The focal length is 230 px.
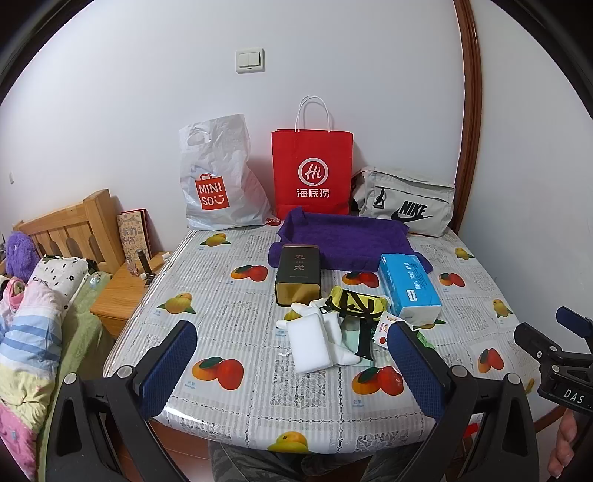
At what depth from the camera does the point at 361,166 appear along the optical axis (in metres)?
0.714

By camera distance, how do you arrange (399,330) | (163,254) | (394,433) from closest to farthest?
(399,330)
(394,433)
(163,254)

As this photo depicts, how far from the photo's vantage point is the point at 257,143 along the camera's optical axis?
669mm

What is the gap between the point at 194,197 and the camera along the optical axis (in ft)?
1.910

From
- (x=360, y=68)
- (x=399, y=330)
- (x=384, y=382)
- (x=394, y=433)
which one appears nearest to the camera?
(x=399, y=330)

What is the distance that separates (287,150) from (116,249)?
2.681ft

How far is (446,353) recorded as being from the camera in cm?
31.1

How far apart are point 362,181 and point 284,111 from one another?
336mm

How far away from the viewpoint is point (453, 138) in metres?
0.620

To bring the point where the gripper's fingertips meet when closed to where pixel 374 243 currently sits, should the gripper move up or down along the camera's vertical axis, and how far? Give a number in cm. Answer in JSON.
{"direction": "up", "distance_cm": 7.3}

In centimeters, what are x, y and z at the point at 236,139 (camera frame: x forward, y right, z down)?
(49.7, -13.8, -29.2)

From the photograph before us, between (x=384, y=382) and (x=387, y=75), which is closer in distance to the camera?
(x=384, y=382)

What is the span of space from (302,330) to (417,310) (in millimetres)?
206

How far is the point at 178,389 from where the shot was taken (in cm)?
27.1

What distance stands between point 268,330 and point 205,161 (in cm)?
42.8

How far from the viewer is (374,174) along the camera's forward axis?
0.618m

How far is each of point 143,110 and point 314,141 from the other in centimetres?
63.3

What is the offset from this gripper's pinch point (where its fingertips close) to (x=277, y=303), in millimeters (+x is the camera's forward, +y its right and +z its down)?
(293, -29, 53)

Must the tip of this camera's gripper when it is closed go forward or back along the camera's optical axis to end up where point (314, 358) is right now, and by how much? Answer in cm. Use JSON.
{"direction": "forward", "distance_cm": 15.8}

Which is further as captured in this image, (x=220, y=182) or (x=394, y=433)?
(x=220, y=182)

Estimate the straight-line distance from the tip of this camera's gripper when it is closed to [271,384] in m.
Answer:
0.224

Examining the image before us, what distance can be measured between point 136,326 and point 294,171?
556mm

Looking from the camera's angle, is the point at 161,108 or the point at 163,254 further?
the point at 163,254

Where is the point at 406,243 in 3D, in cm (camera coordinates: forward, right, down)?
(54.3, 29.6, -3.6)

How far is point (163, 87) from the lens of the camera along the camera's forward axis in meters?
0.522

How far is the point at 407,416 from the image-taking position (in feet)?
0.772

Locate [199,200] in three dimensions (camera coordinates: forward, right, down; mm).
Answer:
(584, -259, -158)
